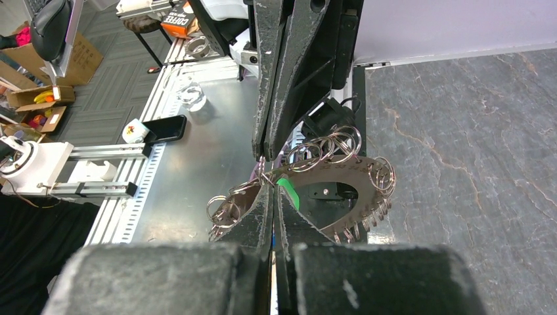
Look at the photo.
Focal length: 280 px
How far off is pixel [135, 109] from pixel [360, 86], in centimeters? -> I get 198.0 cm.
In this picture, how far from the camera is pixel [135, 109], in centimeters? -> 215.5 cm from the camera.
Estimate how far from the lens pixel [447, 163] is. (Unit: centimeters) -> Looks like 51.8 cm.
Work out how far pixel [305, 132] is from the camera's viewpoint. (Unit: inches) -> I'd estimate 18.8 in.
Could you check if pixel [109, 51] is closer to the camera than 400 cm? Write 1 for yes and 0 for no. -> 1
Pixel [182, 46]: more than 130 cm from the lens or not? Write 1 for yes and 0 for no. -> 0
